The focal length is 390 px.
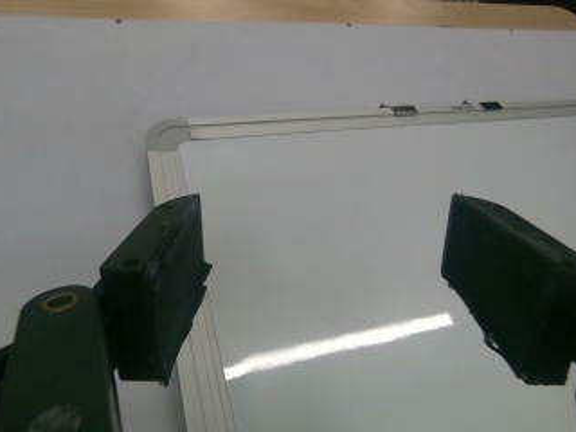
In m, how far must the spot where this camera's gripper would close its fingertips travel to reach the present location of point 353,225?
0.106

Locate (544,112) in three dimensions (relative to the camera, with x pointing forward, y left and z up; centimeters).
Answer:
(31.5, -20.7, 8.4)

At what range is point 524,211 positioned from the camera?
0.245 m

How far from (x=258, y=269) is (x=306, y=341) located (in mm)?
41

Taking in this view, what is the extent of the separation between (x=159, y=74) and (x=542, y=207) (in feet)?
0.884

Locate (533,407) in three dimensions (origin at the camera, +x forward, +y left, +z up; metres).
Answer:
(0.173, -0.109, -0.085)

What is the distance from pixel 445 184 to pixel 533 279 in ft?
0.603

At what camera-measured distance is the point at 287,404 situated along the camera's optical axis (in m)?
0.155

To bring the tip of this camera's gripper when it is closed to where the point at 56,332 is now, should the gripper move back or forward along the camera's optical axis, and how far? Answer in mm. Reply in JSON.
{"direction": "back", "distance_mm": 52}

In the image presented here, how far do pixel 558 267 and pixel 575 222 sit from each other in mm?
223

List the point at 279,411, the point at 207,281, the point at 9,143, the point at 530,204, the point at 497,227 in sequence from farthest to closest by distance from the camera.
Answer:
the point at 530,204, the point at 9,143, the point at 207,281, the point at 279,411, the point at 497,227

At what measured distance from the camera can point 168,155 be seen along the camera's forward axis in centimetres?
21.1

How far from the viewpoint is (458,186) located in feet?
0.813

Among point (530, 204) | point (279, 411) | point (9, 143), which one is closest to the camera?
point (279, 411)

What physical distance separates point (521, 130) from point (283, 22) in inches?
9.25

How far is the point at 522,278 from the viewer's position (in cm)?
7.7

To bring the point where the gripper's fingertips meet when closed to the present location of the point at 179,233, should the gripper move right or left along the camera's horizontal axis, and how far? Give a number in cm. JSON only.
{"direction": "left", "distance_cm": 3.2}

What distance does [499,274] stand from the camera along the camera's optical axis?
84mm

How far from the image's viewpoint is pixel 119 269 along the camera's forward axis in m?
0.067

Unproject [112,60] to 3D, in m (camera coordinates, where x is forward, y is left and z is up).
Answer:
(0.269, 0.122, 0.108)

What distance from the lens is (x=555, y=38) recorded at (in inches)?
17.24

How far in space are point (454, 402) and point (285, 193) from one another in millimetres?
129

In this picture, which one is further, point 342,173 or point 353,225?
point 342,173

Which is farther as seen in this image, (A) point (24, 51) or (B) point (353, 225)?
(A) point (24, 51)

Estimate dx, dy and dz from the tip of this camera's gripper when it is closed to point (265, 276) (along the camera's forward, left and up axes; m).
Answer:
(0.075, 0.020, -0.027)

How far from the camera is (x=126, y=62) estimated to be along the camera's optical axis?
27.1 cm

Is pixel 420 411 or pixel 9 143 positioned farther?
pixel 9 143
